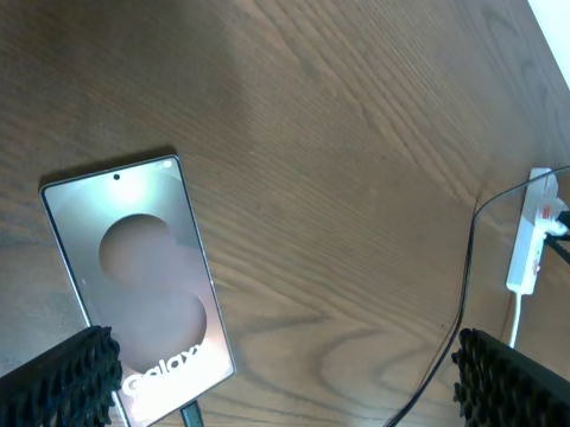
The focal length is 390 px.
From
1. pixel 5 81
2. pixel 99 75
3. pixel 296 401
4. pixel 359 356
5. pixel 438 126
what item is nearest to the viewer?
pixel 5 81

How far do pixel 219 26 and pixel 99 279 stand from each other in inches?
7.08

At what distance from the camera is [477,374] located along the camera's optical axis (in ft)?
0.280

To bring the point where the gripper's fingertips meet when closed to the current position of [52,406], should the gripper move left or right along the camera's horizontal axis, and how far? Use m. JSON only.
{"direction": "left", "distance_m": 0.045}

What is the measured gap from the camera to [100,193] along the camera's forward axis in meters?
0.218

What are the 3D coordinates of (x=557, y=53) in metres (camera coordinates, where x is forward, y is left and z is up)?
(0.661, -0.482, 0.282)

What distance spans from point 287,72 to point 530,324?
66.7cm

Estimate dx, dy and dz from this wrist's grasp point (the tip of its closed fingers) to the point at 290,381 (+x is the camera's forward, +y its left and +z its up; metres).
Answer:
(0.233, -0.003, -0.110)

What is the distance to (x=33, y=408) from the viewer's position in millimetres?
67

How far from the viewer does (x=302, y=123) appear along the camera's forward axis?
314 mm

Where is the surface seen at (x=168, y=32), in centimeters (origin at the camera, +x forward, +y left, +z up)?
(24.1, 7.2, 11.2)

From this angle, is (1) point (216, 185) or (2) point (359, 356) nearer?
(1) point (216, 185)

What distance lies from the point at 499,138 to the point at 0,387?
615 millimetres

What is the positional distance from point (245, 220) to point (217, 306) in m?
0.065

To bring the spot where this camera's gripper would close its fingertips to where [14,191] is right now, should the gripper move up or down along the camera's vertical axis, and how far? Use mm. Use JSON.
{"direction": "up", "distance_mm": 45}

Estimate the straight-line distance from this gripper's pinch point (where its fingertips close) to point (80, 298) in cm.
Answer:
17.1

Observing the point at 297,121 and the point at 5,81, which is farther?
the point at 297,121

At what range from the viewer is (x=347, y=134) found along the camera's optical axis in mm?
347

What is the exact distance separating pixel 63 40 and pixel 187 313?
17.4 centimetres

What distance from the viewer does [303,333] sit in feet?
1.095

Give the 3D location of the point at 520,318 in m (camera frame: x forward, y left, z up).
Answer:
(0.653, -0.409, -0.183)

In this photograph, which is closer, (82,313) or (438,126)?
(82,313)

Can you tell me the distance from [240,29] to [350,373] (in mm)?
321

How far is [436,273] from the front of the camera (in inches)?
18.22

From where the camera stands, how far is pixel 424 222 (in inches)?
17.19

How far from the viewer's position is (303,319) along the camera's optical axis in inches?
13.08

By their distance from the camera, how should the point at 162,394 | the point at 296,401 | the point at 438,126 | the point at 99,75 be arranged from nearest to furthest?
the point at 99,75 → the point at 162,394 → the point at 296,401 → the point at 438,126
